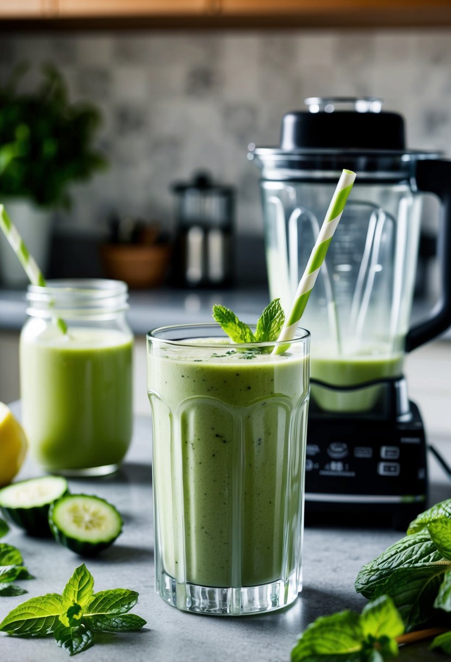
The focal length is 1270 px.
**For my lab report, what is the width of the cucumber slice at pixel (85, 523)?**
Around 41mm

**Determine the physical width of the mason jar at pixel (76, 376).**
Around 72mm

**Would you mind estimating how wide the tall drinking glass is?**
Around 74mm

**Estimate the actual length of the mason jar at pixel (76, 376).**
Around 128mm

